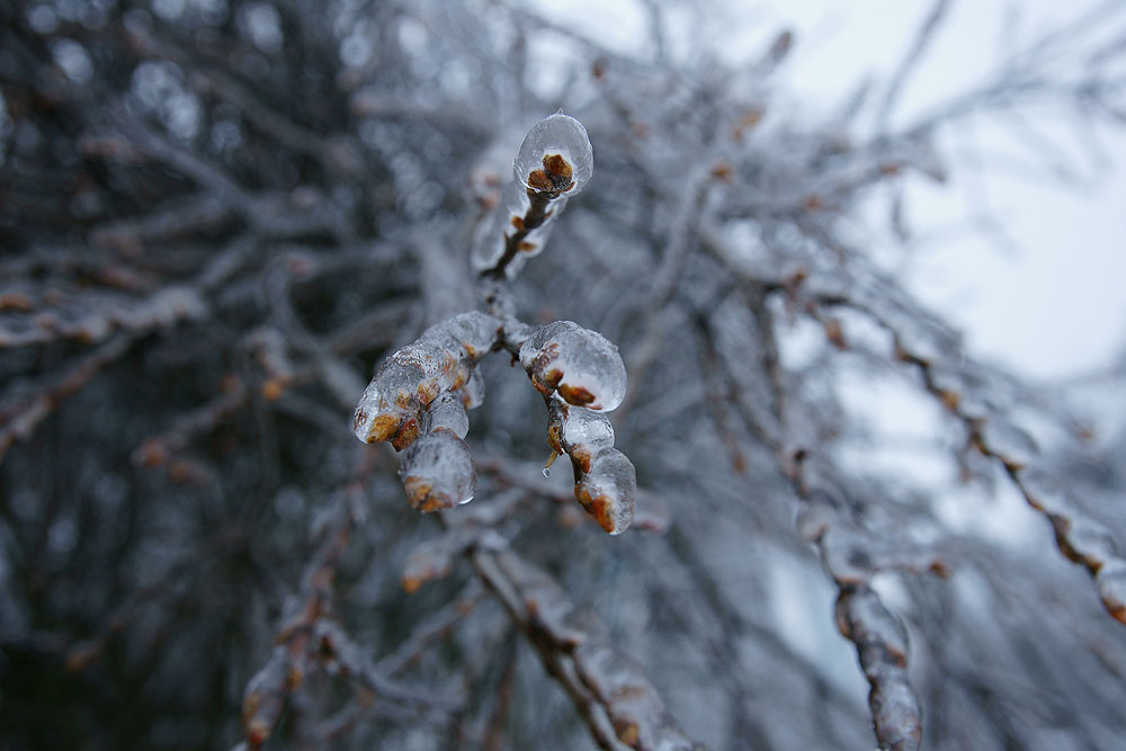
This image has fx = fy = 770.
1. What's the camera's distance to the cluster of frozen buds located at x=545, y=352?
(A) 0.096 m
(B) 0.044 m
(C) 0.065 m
(A)
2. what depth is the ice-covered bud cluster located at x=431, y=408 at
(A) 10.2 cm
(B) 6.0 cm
(A)
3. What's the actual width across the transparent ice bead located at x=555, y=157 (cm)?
1.0 cm
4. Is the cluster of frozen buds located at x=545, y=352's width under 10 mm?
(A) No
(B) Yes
(A)
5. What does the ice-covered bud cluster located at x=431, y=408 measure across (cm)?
1.3 cm
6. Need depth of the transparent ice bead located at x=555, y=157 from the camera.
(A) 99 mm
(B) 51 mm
(A)
